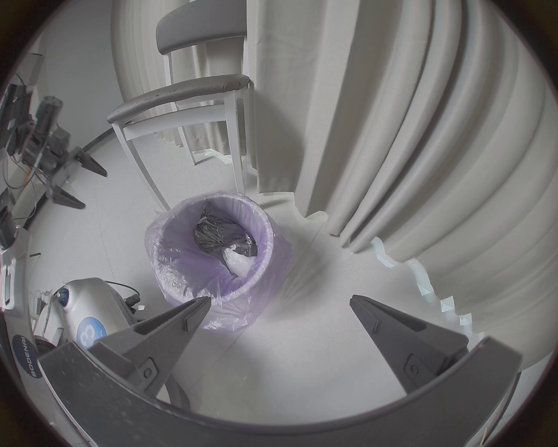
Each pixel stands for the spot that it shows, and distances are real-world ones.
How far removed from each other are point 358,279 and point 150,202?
0.941 metres

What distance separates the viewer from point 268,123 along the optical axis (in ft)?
1.298

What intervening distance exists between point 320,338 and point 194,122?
25.29 inches

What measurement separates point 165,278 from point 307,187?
42.5 centimetres

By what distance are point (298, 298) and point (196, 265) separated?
0.301 meters

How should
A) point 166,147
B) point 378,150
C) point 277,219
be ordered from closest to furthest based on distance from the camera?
point 378,150
point 277,219
point 166,147

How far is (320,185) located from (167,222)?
40.8 cm

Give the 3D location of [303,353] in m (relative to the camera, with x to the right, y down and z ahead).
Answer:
(0.068, 0.346, 0.321)

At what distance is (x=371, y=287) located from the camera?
17.12 inches

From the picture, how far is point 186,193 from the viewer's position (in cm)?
63.3

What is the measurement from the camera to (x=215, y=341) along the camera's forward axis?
1.047ft

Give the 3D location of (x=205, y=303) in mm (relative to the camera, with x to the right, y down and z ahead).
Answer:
(-45, 49, 81)

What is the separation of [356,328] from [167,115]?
2.466 feet

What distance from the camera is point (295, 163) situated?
51.4 centimetres

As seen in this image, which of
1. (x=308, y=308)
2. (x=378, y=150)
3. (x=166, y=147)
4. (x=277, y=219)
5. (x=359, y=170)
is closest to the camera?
(x=378, y=150)

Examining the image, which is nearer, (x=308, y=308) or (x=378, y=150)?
(x=378, y=150)

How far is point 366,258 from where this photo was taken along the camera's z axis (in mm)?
496

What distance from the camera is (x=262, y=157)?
1.619 ft

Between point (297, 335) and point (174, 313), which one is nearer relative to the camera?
point (174, 313)

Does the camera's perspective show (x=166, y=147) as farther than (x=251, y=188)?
Yes

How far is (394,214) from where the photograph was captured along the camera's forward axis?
30.6 cm

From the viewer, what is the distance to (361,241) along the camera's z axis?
1.383 feet

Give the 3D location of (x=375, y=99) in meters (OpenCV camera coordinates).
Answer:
(0.211, -0.268, 0.234)
